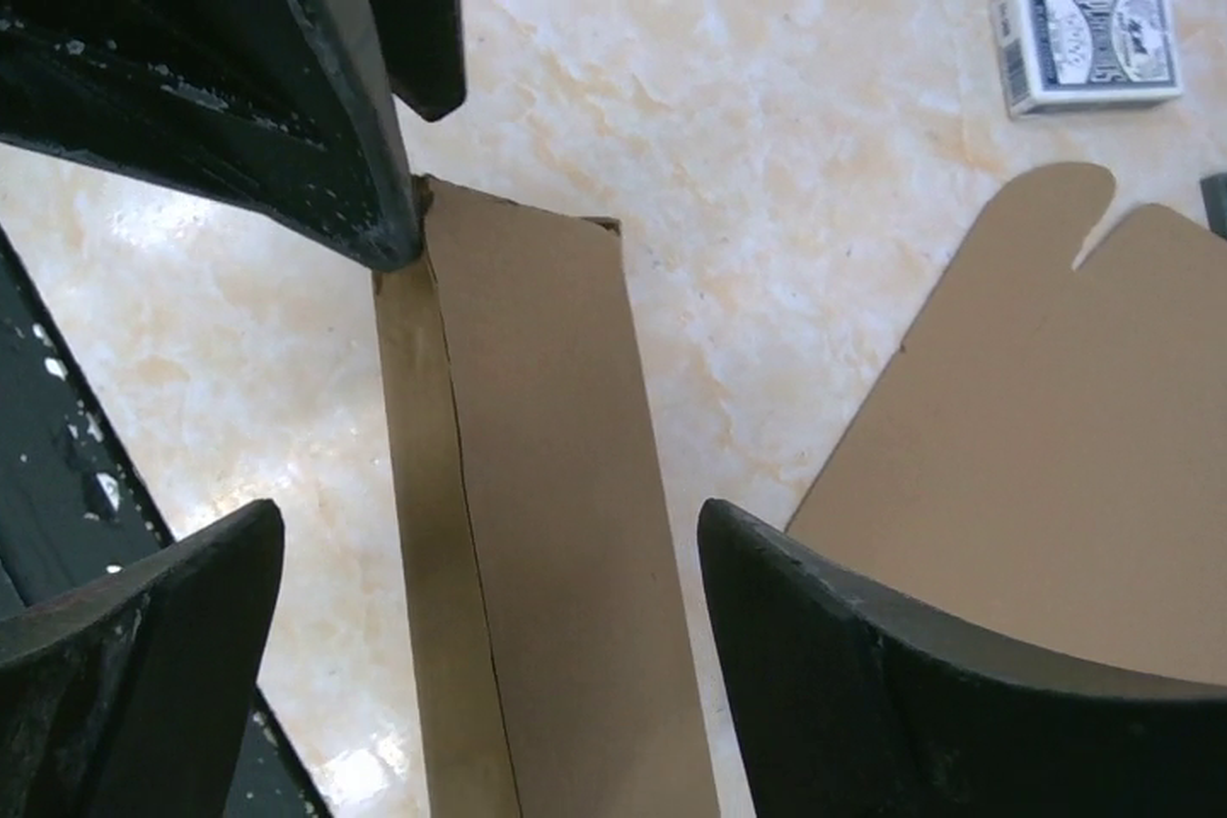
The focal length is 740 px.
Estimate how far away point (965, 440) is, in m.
0.379
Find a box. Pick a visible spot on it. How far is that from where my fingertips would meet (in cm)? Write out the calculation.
Where the fingertips would meet: at (490, 516), depth ≈ 14.9 cm
Box: at (1089, 50), depth ≈ 38.7 cm
Forward = object depth − fingertip depth = 38.7 − 14.9 = 23.8 cm
Right of the fingertips ≈ 31.2 cm
Down from the fingertips ≈ -21.4 cm
Straight-line distance = √(forward² + right² + down²) = √(23.8² + 31.2² + (-21.4)²) = 44.7 cm
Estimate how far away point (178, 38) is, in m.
0.099
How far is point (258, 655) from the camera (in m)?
0.133
